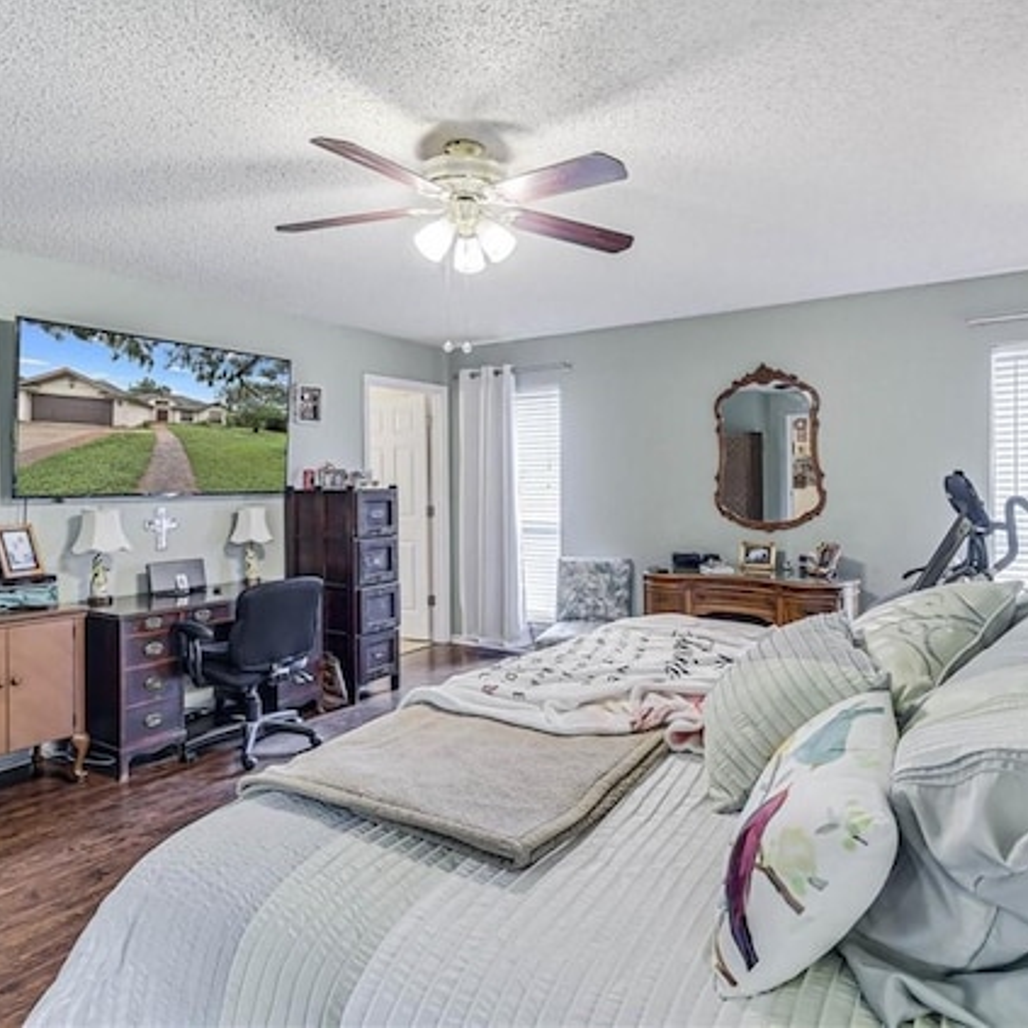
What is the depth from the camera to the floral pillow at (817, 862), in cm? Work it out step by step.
Edges: (841, 701), (783, 986)
True span across the line of sight: about 36.9 cm
Span in pixels = sqrt((841 - 783)^2 + (986 - 701)^2) = 291 px
Focal length: about 760 px
Depth = focal length * true span / span in pixels = 760 * 36.9 / 291 = 96.4 cm
